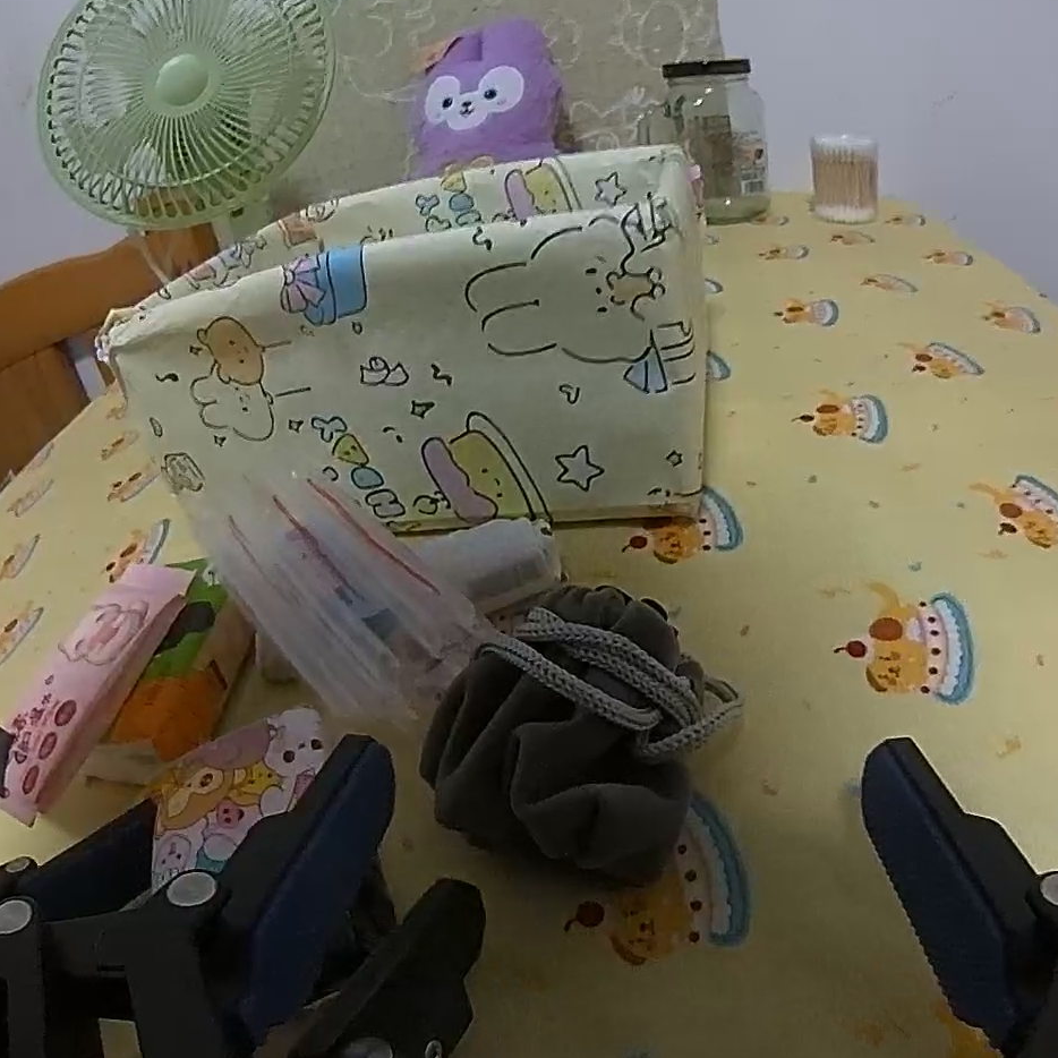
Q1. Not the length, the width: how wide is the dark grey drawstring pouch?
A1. about 49 millimetres

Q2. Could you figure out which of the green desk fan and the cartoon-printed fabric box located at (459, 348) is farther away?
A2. the green desk fan

